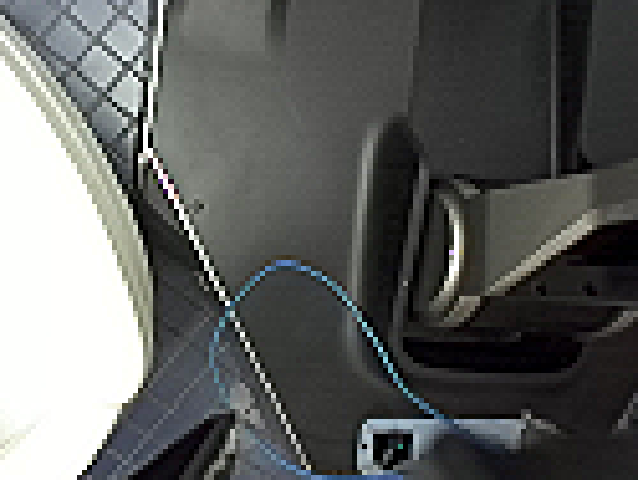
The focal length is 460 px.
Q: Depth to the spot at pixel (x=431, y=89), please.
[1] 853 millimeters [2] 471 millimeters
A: 2
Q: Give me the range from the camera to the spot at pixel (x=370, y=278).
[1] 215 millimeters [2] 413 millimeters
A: 2
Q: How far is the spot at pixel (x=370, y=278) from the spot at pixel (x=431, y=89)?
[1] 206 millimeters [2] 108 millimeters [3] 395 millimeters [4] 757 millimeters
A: 1
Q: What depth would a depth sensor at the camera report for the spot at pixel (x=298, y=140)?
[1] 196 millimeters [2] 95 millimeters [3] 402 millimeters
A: 3
